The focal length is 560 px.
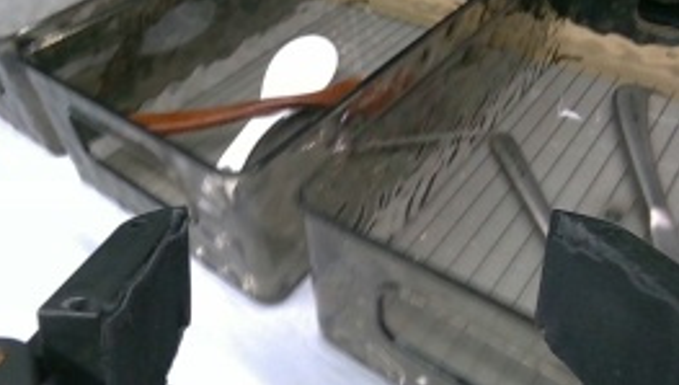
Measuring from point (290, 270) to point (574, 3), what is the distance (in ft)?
0.791

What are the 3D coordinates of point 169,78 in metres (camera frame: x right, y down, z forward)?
(-0.105, -0.070, 0.341)

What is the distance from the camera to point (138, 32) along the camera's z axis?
1.025ft

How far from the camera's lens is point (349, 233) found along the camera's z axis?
16.6 cm

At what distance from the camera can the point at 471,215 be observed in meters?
0.266

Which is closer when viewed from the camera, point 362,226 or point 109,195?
point 362,226

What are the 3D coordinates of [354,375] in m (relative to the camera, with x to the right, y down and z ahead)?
(0.006, 0.069, 0.210)

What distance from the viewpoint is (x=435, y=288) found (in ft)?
0.508

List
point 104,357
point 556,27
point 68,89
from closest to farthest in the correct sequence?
point 104,357, point 68,89, point 556,27

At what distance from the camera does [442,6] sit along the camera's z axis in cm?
39.4

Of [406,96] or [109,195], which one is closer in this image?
[406,96]

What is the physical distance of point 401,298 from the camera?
170 mm

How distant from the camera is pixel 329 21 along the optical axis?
0.418m

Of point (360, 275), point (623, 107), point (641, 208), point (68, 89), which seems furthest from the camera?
point (623, 107)

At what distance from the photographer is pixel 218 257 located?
0.236 meters

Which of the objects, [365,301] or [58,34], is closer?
[365,301]

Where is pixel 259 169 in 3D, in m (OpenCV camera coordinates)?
(-0.027, -0.008, 0.191)

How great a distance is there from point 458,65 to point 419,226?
2.95 inches

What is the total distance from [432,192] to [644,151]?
11.0 centimetres

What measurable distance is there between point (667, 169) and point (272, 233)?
20.1cm

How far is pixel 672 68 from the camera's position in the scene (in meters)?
0.326

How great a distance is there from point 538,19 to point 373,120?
0.145 meters

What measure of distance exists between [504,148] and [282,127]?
0.121 meters
